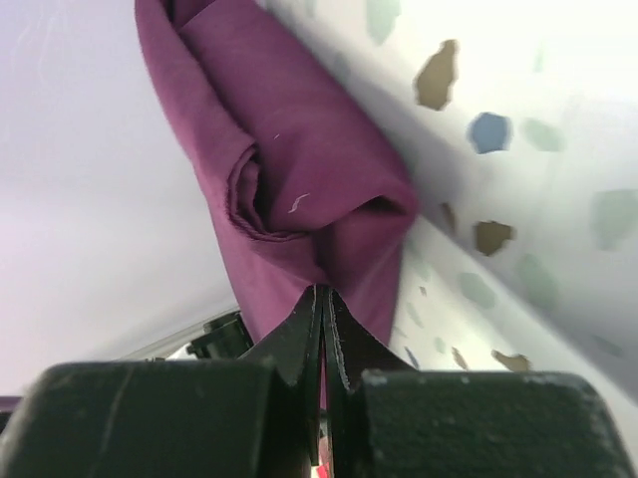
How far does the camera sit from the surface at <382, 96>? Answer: about 0.15 m
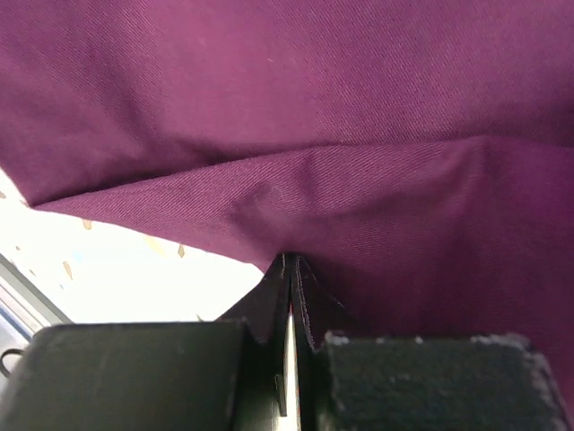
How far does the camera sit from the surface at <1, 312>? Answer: about 0.38 m
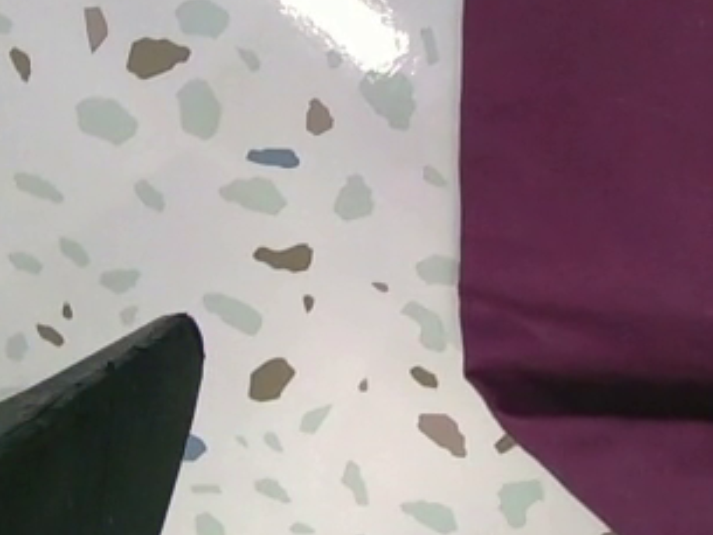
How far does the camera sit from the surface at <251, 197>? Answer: about 0.30 m
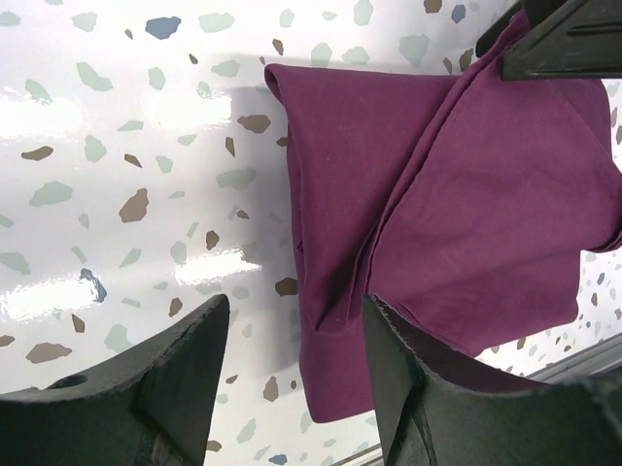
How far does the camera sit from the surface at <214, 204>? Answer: about 0.24 m
